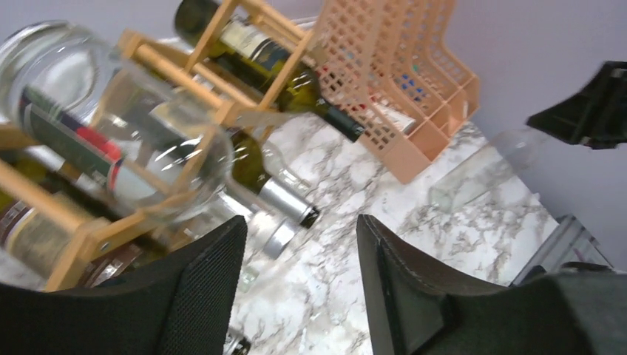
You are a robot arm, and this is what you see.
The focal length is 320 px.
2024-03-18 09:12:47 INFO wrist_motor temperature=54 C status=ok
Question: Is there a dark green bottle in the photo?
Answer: Yes, there is a dark green bottle in the photo.

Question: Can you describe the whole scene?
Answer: A wooden rack holding bottles and clear glassware fills the left side, on a white surface with grey veins. A pinkish-tan container with slotted sides stands near the top, and a clear glass lies to the right of it. Dark gripper fingers show along the bottom edge, and another dark mechanical part reaches in from the right.

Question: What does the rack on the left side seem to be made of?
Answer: It seems to be made of wood.

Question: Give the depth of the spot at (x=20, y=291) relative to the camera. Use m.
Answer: 0.037

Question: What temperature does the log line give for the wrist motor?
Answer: 54 C

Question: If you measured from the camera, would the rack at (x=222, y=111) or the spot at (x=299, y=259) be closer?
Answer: rack at (x=222, y=111)

